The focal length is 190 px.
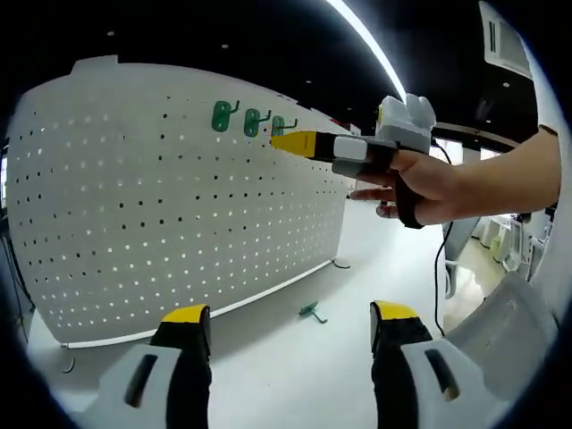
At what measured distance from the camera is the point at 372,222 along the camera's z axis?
3.507 feet

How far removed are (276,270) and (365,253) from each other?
37.5 centimetres

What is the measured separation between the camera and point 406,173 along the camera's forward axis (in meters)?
0.167

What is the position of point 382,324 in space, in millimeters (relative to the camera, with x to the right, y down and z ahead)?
(47, 53, 75)

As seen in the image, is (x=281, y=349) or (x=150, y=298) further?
(x=281, y=349)

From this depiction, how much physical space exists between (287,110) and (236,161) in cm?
13.4

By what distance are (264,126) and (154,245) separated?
0.773 feet

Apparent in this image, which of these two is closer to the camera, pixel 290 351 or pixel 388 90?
pixel 290 351

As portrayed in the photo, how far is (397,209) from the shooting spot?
0.216 metres

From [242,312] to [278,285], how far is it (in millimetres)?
106

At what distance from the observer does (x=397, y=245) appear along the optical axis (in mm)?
705

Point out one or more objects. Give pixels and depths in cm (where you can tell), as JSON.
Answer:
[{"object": "white table", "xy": [295, 375], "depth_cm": 18.7}, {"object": "white pegboard", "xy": [179, 197], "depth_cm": 20.8}, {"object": "loose green hook", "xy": [311, 310], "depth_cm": 32.1}, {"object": "cable", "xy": [435, 267]}]

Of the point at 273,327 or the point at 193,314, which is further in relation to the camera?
the point at 273,327

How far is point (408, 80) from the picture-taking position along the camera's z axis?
2.144 m

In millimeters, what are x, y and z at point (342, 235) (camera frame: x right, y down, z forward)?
(232, 74, 785)

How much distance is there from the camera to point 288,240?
1.236 feet

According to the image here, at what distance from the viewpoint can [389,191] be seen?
0.235m

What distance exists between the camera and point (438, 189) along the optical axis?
0.478ft
